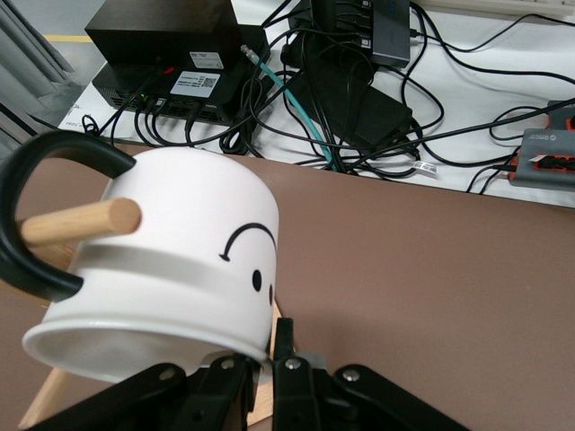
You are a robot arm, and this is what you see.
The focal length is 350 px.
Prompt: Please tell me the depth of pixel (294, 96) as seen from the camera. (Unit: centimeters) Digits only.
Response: 49.5

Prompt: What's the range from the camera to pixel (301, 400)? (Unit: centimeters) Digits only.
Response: 9.3

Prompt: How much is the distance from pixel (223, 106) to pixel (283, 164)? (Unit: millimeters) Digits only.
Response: 137

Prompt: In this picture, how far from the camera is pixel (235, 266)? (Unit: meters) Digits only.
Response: 0.135

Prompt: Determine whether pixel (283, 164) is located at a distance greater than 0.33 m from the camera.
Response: Yes

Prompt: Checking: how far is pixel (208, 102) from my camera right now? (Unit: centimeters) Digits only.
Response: 53.1

